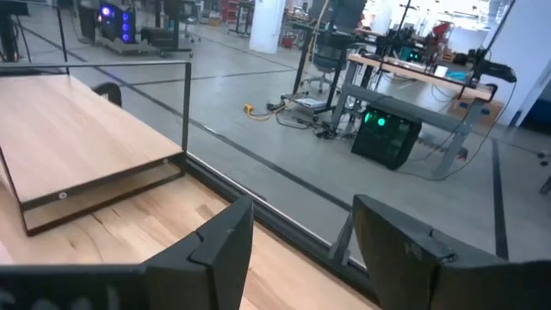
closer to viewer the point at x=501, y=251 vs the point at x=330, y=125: the point at x=501, y=251
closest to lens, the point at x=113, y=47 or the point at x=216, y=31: the point at x=113, y=47
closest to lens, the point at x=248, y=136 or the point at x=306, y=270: the point at x=306, y=270
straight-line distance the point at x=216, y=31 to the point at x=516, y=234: 5.49 metres
